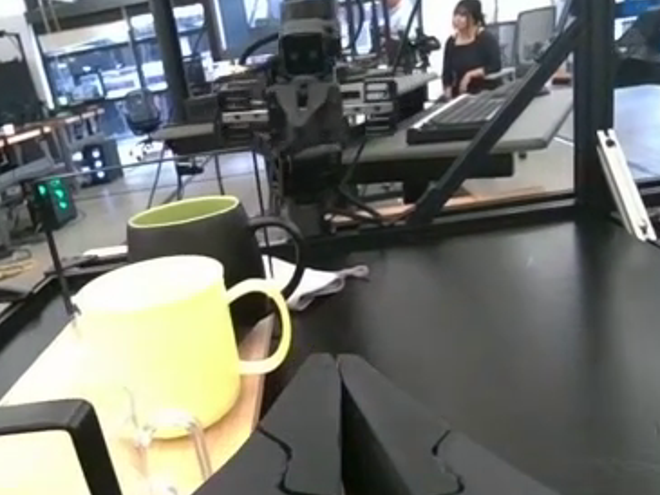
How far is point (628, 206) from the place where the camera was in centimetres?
69.3

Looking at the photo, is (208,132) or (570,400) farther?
(208,132)

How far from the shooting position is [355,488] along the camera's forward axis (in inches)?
3.36

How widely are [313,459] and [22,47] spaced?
19.010 ft

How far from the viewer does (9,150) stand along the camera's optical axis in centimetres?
462.3

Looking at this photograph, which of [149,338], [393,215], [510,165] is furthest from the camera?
[510,165]

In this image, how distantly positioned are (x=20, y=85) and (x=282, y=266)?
478.9cm

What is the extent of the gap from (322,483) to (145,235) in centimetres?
37.6

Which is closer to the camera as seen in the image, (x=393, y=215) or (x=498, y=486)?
(x=498, y=486)

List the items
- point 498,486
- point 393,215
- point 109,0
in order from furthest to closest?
point 109,0 → point 393,215 → point 498,486

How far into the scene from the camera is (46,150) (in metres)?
4.836

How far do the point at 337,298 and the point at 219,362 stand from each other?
28.8cm

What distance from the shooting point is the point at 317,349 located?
1.684ft

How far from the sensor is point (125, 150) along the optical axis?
519.2cm

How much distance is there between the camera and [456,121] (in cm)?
102.1

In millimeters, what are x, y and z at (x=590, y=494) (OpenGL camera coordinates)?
(139, -132, -315)

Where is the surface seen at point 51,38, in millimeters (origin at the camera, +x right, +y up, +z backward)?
(-2432, 1820, -5014)

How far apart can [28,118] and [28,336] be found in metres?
4.686

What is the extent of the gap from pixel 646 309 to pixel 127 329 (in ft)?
1.360

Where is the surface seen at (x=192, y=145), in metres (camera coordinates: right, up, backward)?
(-0.292, 0.215, -1.232)

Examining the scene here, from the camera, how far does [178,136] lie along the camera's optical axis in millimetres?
1235

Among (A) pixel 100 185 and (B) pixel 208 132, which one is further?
(A) pixel 100 185

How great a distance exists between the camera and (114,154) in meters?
5.057
